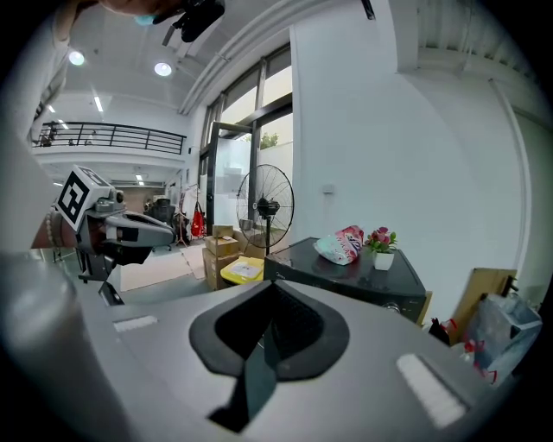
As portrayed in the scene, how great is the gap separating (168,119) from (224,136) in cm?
359.0

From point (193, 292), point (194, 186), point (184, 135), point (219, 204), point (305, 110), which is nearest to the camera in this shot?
point (305, 110)

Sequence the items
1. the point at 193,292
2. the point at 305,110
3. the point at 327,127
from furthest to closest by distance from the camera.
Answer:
the point at 193,292
the point at 305,110
the point at 327,127

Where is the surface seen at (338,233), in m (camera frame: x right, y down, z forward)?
(0.275, 0.074, 0.524)

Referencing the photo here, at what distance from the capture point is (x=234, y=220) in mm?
2090

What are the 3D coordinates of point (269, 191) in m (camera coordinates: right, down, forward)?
(-0.051, -0.248, 1.264)

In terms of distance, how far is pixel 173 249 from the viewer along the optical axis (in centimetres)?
238.7

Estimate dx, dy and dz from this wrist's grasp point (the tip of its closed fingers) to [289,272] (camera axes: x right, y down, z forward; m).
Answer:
(0.064, 0.152, 0.345)

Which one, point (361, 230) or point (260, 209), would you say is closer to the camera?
point (361, 230)

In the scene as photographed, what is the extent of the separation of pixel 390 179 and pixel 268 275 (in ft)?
3.387

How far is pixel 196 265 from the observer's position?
6.078 feet

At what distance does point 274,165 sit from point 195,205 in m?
2.109

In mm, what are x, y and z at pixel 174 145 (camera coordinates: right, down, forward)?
(-3300, -2361, 3386)

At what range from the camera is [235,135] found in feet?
6.403

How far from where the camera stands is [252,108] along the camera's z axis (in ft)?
6.462

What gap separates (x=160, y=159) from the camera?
10.286 ft

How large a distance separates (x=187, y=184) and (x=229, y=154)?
216.8 cm

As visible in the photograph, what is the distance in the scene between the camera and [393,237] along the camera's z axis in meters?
0.352

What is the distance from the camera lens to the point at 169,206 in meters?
2.248

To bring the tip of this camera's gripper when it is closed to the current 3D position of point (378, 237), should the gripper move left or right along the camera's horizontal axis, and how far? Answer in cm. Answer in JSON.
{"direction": "right", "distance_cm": 37.0}

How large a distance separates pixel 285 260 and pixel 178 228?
3072mm

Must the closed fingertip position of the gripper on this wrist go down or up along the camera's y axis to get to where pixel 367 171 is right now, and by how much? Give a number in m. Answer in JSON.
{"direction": "up", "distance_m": 0.396}

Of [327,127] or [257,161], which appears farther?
[257,161]

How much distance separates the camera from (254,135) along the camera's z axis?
193.3cm

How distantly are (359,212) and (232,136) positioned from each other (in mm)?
2181

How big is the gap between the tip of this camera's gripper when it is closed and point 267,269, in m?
0.463

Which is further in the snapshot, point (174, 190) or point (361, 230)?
point (174, 190)
